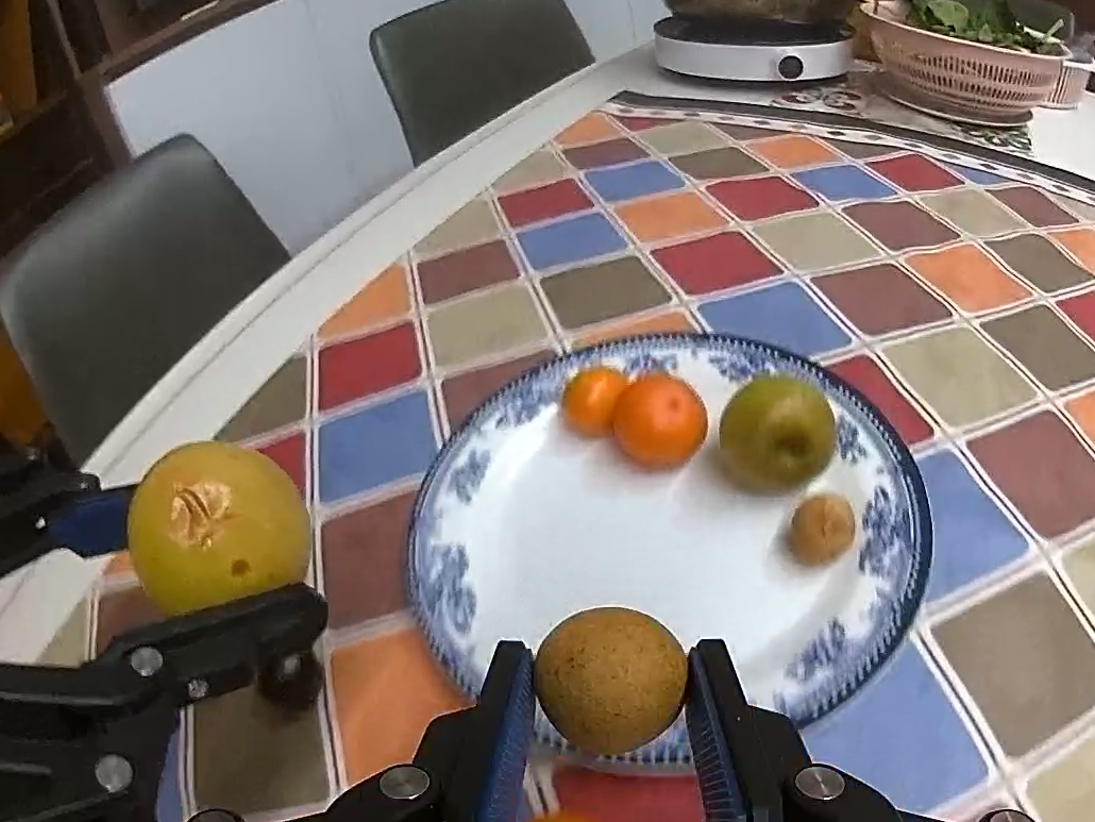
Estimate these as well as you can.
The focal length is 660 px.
<question>Which way must the camera pan, right or left, for the small brown fruit at pixel (821, 531) to arrive at the middle of the frame?</question>
<answer>Right</answer>
<question>Would a sleeve tailored to the green fruit at pixel (779, 420) be too loose on the small brown fruit at pixel (821, 531)?</question>
<answer>Yes</answer>
<question>If both were the same real size, which would look smaller in the photo: the large orange at pixel (655, 425) or the yellow fruit at pixel (218, 525)?</question>
<answer>The large orange</answer>
<question>After a horizontal flip of the picture, would the yellow fruit at pixel (218, 525) sit further to the left or right than the small brown fruit at pixel (821, 531)?</question>
<answer>Right</answer>
